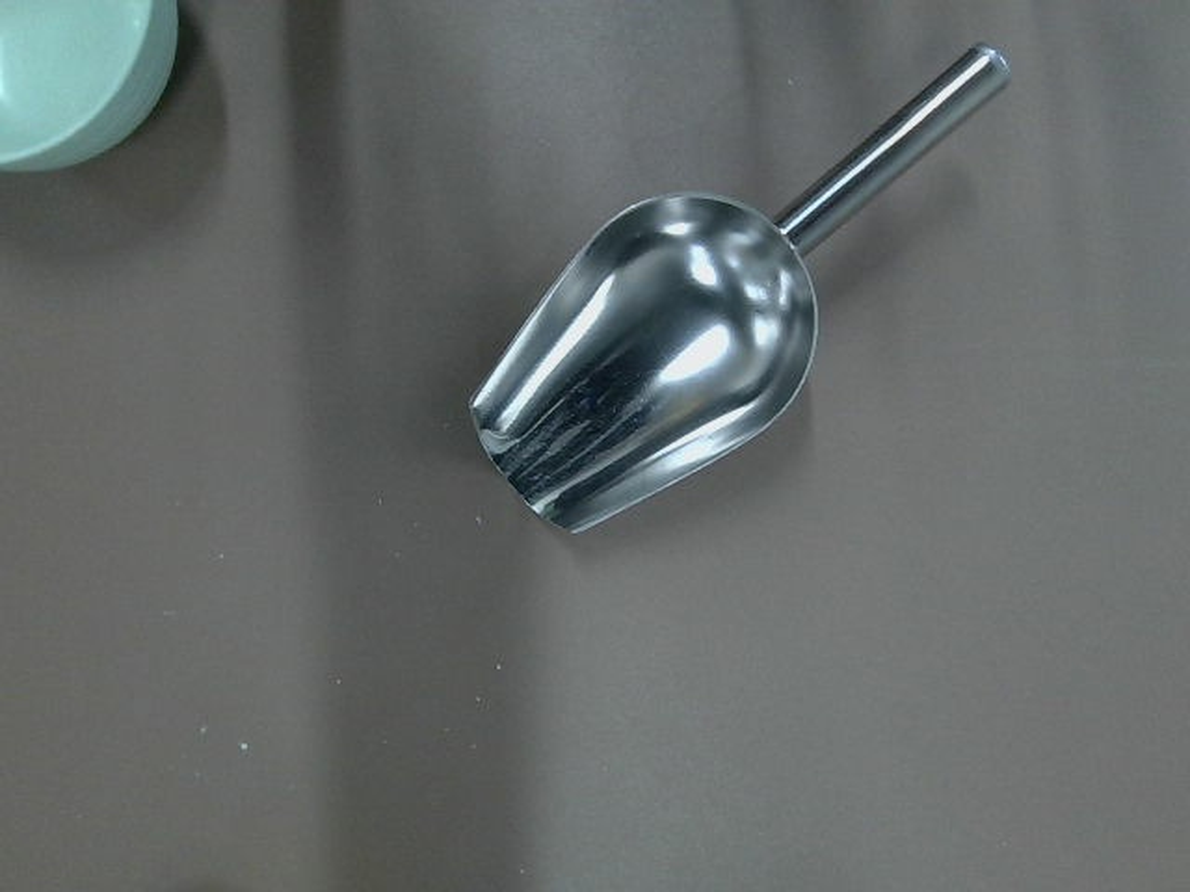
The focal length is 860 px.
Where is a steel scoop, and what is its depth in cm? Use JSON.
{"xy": [651, 363], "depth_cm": 33.7}
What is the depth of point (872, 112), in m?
0.353
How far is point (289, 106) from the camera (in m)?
0.374
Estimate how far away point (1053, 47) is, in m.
0.347
